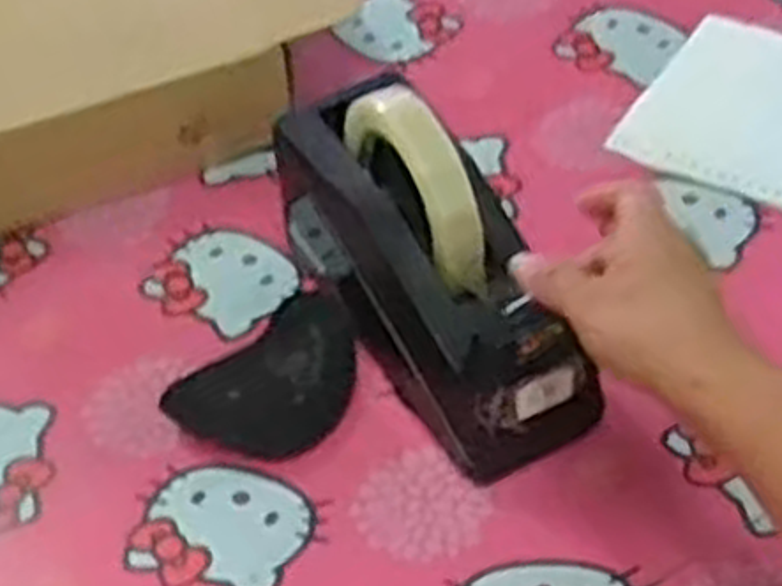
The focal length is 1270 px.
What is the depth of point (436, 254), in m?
0.587
